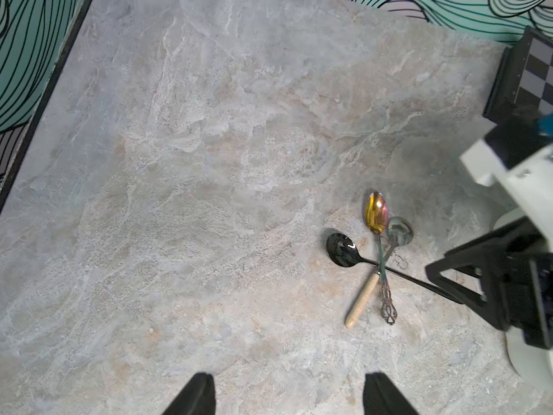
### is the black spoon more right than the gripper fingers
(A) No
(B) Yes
(B)

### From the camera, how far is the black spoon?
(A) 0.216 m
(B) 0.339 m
(B)

